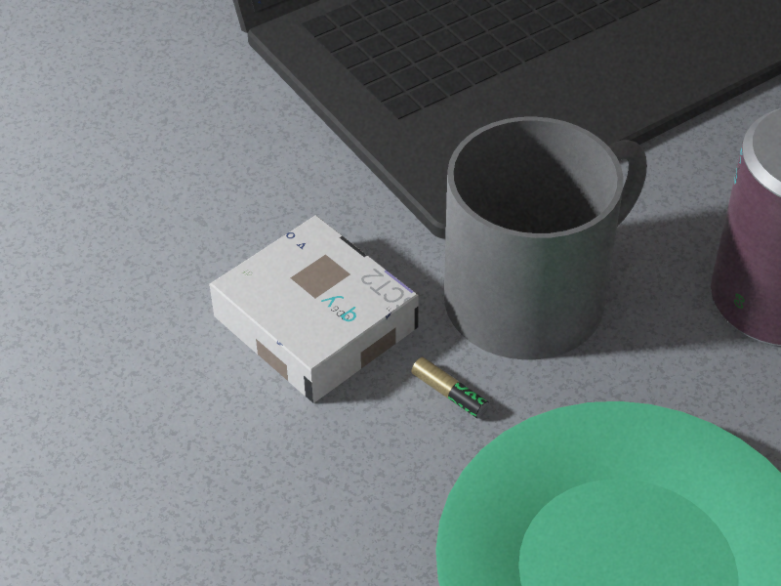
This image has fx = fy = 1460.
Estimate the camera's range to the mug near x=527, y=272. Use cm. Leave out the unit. 71.7
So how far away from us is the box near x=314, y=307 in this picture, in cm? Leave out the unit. 75.6
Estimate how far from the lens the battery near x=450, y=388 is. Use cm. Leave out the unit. 74.2
